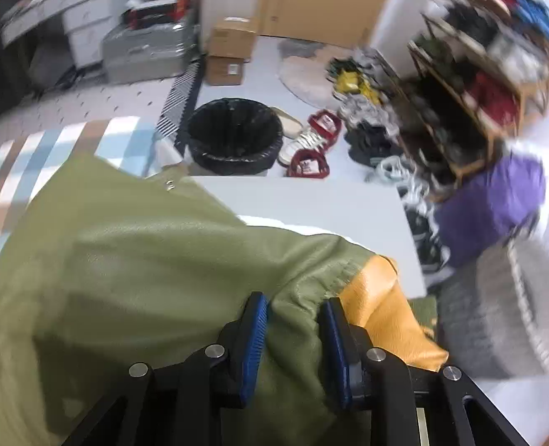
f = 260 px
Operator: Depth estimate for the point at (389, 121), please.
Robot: 103.1 centimeters, roughly.
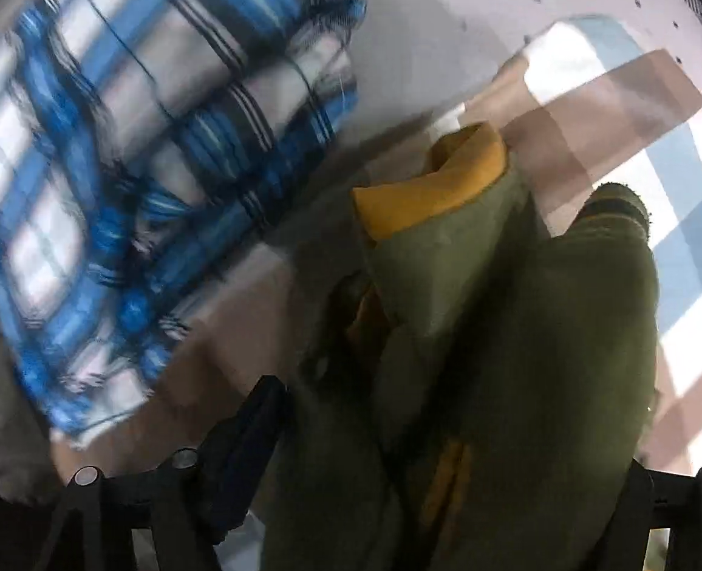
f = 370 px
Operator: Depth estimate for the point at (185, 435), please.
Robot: 20.3 centimeters, roughly.
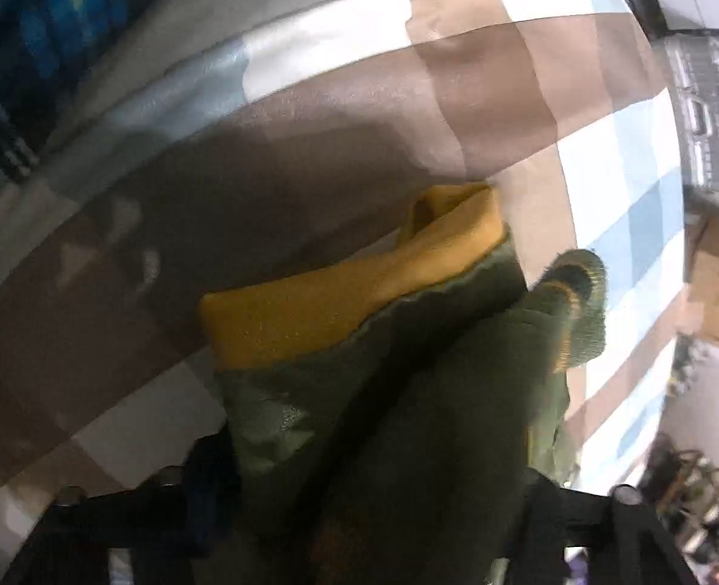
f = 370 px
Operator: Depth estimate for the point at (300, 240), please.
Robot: 12.1 centimeters, roughly.
